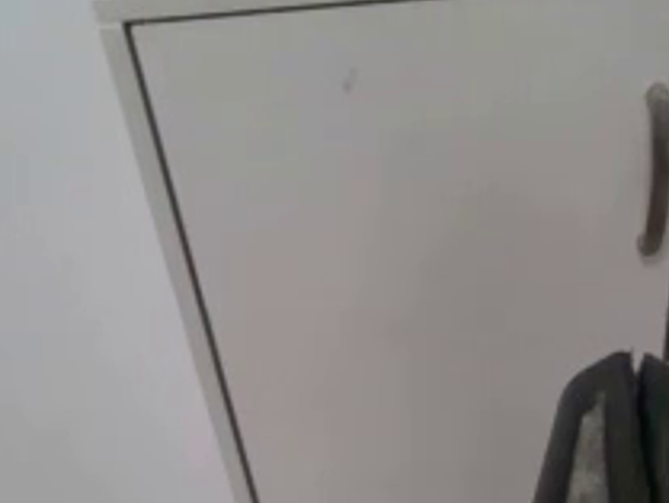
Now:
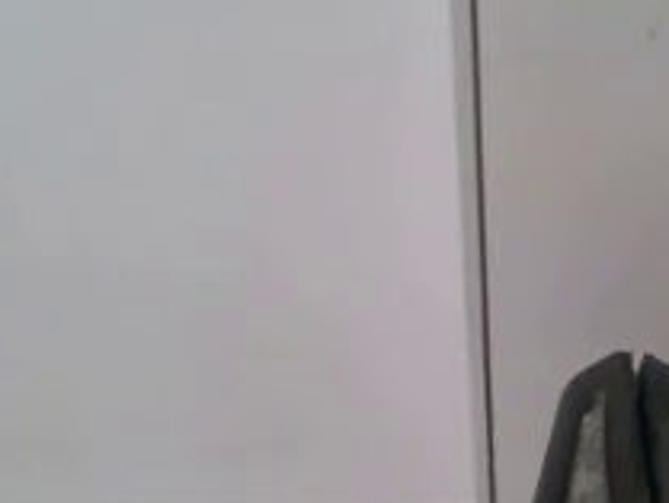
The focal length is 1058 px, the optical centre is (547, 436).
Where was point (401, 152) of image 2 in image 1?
[129, 216]
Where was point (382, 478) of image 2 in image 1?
out of view
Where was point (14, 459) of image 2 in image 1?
out of view
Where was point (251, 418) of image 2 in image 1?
out of view
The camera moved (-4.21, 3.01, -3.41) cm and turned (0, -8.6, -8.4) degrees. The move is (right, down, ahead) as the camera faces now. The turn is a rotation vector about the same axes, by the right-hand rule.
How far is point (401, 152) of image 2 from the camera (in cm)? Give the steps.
Match in image 1: (129, 216)
Lens distortion: small
With the camera's turn undone = (129, 216) rotated by (0, 8.6, 8.4) degrees = (337, 181)
Disparity in x = 337 - 401 = -64 px
Pixels from centre = 337 - 547 = -210 px
Depth = (focal length * move right - pixels from centre * move ahead) / disparity = (1058 * (-4.21) - (-210) * (-3.41)) / (-64) = (-4454.18 - 716.1) / (-64) = -5170.28 / (-64) = 80.8 cm
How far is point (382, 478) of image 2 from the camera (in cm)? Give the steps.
Match in image 1: out of view, so can't triangulate
Depth: about 105.5 cm
